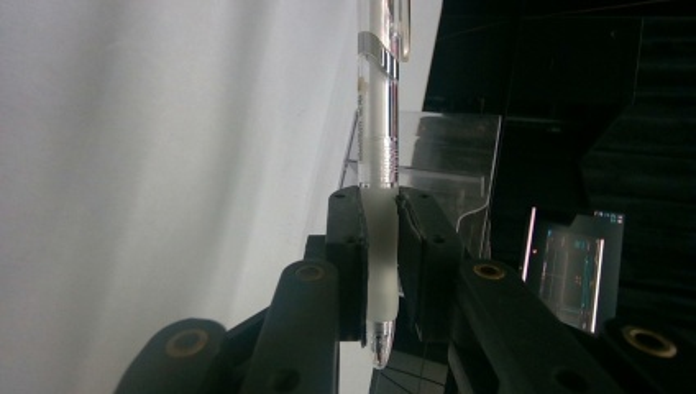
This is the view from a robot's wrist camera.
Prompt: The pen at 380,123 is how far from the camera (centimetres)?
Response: 8.3 centimetres.

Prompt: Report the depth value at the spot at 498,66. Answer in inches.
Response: 65.2 inches.

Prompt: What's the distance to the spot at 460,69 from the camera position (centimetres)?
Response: 171.1 centimetres.

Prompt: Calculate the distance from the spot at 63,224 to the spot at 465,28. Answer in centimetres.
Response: 188.4 centimetres.

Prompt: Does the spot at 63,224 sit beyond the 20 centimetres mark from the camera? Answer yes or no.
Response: No.

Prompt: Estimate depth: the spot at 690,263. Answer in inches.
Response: 111.2 inches.

